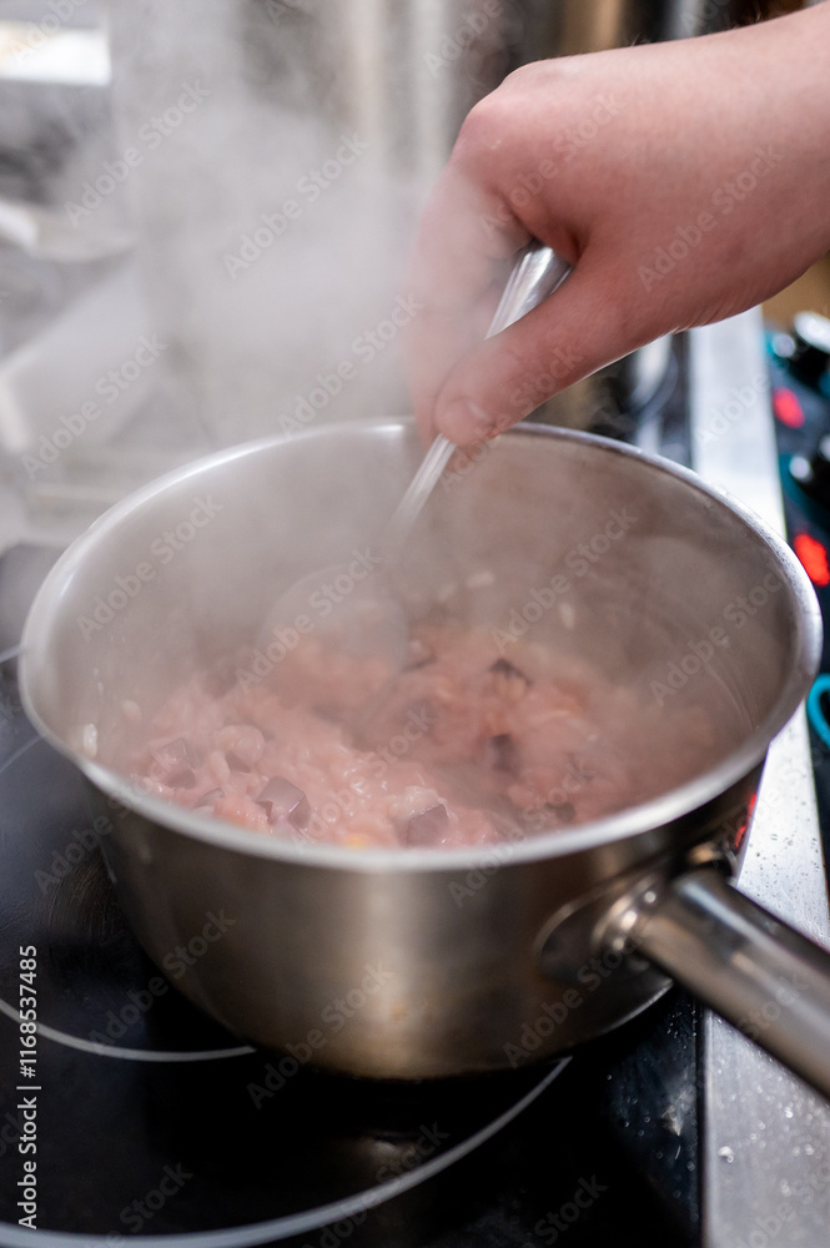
> The saucepan rim seen at (469,854), length end to end, in inches? A rough figure will do. Return JSON.
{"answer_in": 8}
> Can you tell how far the saucepan rim seen at (469,854) is from the camera, in inches? A rough figure will do. Return JSON.
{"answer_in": 12}
